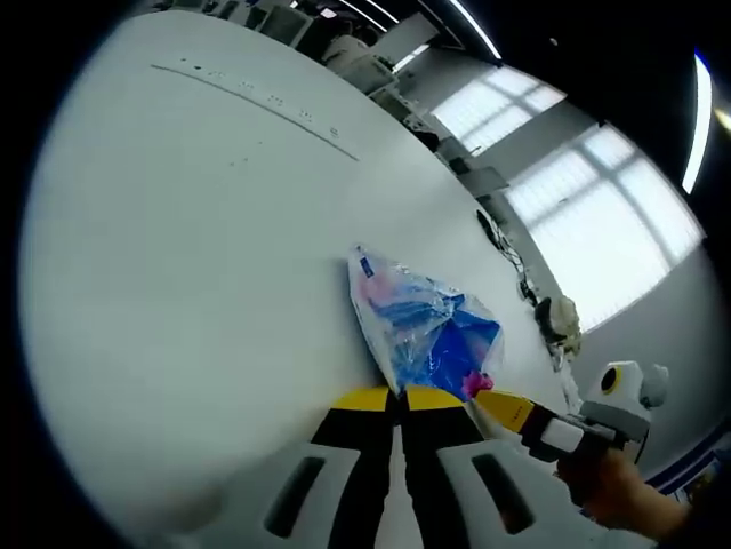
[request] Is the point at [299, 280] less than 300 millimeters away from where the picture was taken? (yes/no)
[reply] yes
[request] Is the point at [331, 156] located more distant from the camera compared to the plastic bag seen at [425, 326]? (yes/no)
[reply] yes
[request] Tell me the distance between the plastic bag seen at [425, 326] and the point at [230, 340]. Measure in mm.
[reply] 96 millimeters
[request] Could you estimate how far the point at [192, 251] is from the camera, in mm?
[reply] 78 millimeters
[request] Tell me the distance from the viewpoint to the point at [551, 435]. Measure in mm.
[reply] 120 millimeters
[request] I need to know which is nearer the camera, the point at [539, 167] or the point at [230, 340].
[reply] the point at [230, 340]
